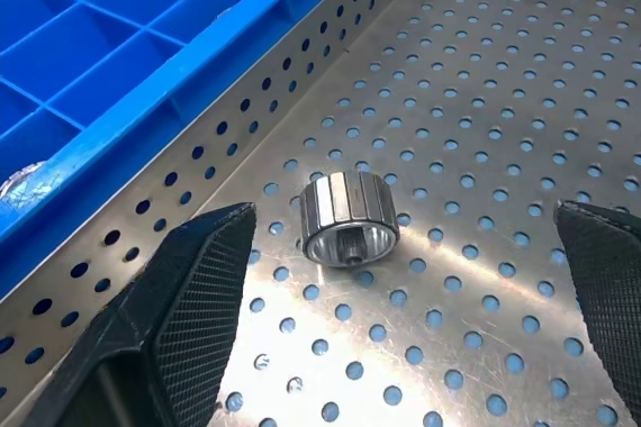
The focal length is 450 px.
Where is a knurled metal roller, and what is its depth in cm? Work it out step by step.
Position in the image: (363, 219)
Opposite edges: (301, 222), (396, 216)
Size in pixels = sqrt((396 - 301)**2 + (222 - 216)**2) = 95 px
True size ~ 3.8 cm
Distance = focal length * true size / size in pixels = 450 * 3.8 / 95 = 18.0 cm
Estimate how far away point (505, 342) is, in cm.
17.6
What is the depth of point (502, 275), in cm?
19.1
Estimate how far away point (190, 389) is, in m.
0.067
